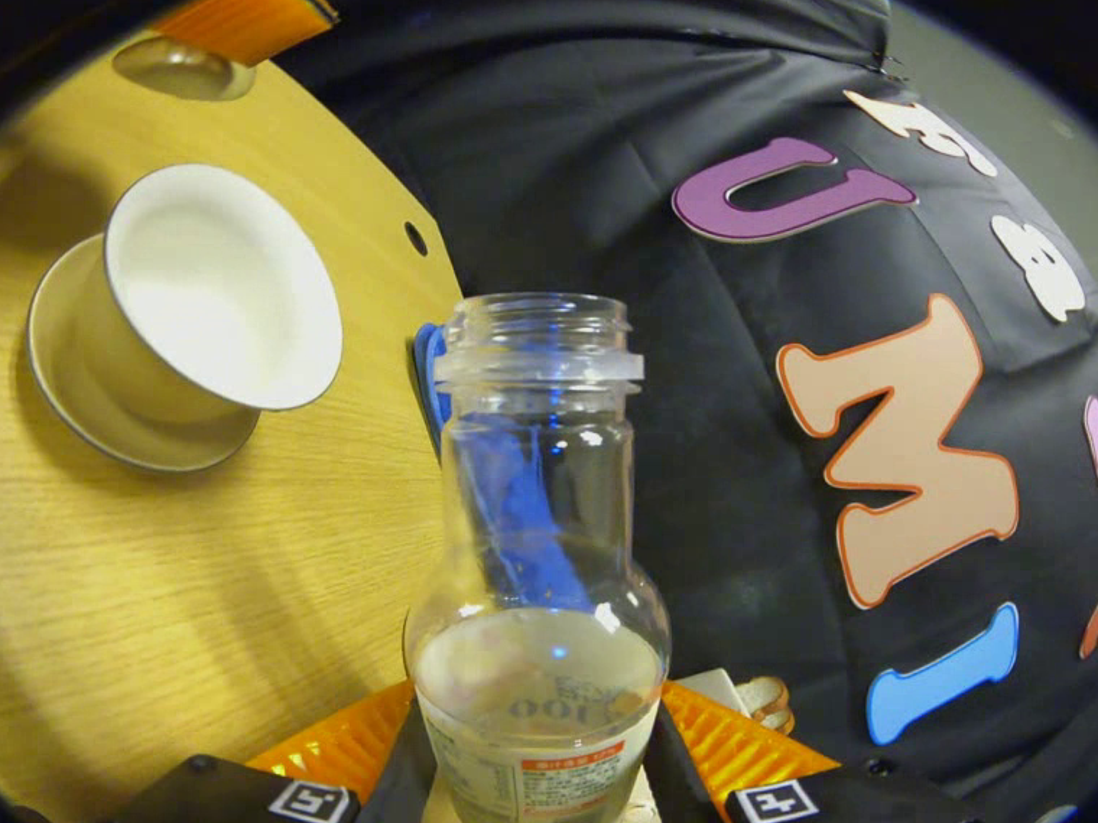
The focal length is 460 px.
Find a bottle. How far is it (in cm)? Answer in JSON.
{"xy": [536, 623], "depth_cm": 9.0}
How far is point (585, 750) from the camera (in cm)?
8.5
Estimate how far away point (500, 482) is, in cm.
8.8
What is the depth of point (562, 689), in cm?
8.6
